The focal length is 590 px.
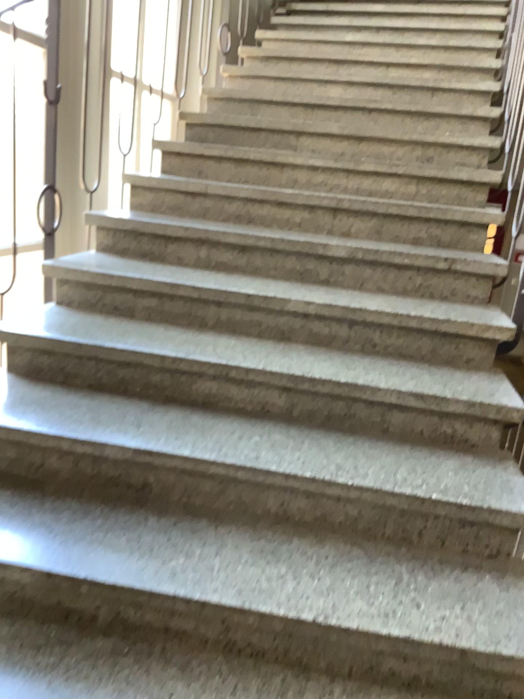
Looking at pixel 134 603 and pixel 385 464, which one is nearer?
pixel 134 603

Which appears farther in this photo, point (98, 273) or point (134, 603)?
point (98, 273)

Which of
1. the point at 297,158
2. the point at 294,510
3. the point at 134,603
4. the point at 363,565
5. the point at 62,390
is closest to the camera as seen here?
the point at 134,603

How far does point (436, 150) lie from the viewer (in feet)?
9.50

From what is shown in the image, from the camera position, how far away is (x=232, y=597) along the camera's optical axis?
4.09 ft

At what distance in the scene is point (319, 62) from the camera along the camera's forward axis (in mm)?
3717

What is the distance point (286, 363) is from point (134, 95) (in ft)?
5.47

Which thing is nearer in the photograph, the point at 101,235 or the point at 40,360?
the point at 40,360

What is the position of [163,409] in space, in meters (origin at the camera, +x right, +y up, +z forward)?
(-0.30, -0.21, 1.79)

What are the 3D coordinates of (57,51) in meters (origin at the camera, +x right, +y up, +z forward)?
(-0.72, 1.03, 2.08)

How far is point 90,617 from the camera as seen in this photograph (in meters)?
1.31

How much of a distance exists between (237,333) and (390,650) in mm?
1113

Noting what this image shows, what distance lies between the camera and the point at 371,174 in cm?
273

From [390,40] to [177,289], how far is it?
2922 millimetres

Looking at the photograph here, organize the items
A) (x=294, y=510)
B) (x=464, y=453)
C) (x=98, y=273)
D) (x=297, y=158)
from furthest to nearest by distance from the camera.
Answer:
1. (x=297, y=158)
2. (x=98, y=273)
3. (x=464, y=453)
4. (x=294, y=510)

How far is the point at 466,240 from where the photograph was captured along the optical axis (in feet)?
7.68

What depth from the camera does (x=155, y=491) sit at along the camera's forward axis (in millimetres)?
1543

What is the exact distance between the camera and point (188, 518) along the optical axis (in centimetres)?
151

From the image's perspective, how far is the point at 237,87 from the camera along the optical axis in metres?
3.48

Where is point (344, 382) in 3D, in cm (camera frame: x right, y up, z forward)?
(24, -12, 171)

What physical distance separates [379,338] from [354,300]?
16cm

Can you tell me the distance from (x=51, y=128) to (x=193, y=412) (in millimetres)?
1142

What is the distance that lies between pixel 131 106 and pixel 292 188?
2.81 feet
